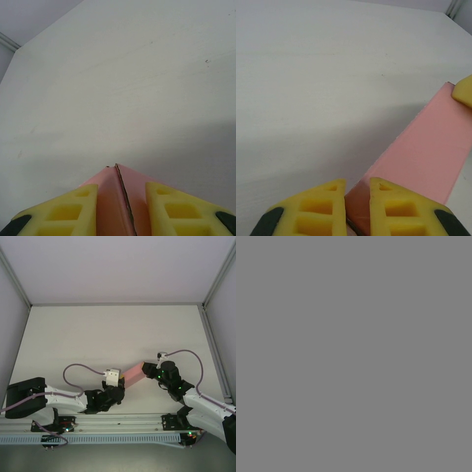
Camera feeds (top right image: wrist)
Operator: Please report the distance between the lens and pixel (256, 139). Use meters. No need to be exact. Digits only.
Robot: 0.21
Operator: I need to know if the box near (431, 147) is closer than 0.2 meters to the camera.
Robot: Yes
